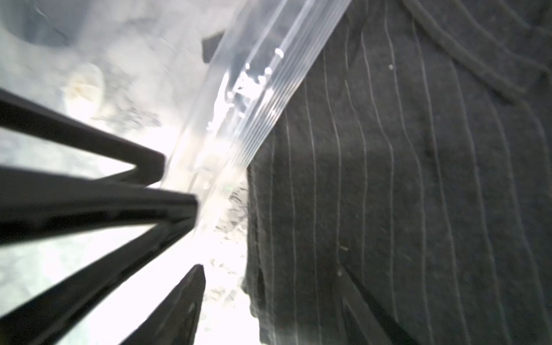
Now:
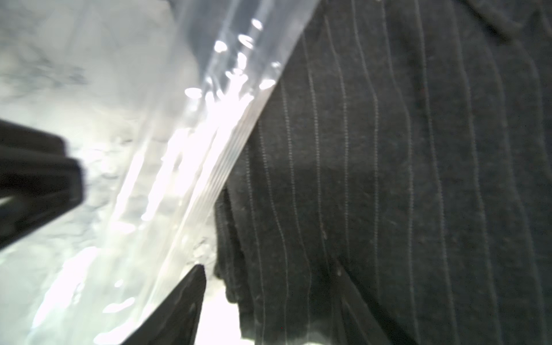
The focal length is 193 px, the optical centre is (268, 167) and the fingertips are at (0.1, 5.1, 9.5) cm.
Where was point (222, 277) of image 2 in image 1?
[248, 292]
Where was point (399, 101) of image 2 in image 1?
[410, 150]
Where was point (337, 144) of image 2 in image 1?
[357, 182]
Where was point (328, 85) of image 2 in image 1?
[350, 132]
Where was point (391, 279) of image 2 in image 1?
[409, 315]
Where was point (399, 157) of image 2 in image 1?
[412, 199]
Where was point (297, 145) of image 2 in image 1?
[322, 181]
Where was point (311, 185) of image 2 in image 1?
[331, 216]
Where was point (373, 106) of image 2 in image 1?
[389, 152]
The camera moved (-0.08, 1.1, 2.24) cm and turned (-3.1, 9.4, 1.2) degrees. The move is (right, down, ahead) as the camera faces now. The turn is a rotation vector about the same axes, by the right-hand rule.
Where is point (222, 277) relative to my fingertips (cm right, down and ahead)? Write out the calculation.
Same point in image 1: (248, 292)
Lens distortion: small
Corrected for the turn = (248, 292) rotated by (3.1, -9.4, -1.2) degrees = (219, 282)
Disparity in y = 282 - 277 = 5 px, too small to triangulate
Depth ~ 11.8 cm
Right of the camera ~ -2.8 cm
Down from the camera ~ 6.3 cm
From the fingertips = (right, down, depth) - fingertips = (-2.8, 6.3, 11.8) - (0.1, 5.1, 9.5) = (-2.9, 1.2, 2.3) cm
Would the fingertips close on that exact spot? no
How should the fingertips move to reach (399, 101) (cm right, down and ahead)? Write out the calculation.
Same point in image 1: (410, 150)
Lens distortion: small, but non-square pixels can throw off triangulation
Depth ~ 8.9 cm
Right of the camera ~ 6.1 cm
Down from the camera ~ -2.9 cm
From the fingertips = (right, down, depth) - fingertips = (6.1, -2.9, 8.9) - (0.1, 5.1, 9.5) = (6.0, -8.0, -0.6) cm
Would the fingertips close on that exact spot? no
